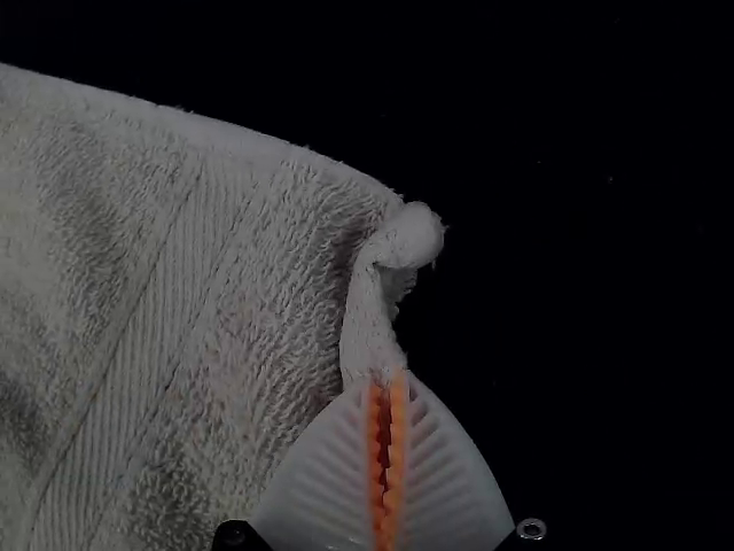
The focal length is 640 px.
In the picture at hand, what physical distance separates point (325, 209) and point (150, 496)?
0.070 metres

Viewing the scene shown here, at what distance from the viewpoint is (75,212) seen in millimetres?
138

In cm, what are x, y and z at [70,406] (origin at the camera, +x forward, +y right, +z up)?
(12.5, -6.9, -2.7)

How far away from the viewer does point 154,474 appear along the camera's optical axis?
0.390ft

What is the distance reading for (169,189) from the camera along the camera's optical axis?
0.137 meters

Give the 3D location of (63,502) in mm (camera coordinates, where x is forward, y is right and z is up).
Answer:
(119, -70, -48)

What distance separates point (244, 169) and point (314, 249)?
0.084 feet

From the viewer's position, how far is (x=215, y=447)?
0.119 m

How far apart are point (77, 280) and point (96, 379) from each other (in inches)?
0.95

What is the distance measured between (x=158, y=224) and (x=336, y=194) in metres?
0.042

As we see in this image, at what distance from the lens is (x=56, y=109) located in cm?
15.2

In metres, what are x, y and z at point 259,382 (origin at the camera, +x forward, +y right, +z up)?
(0.121, -0.023, -0.019)

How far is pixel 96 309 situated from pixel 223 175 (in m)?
0.042

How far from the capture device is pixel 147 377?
0.125m

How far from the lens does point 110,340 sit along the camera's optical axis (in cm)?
12.8

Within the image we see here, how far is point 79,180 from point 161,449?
2.76 inches

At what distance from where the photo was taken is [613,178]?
0.121m

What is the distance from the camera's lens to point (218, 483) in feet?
0.384
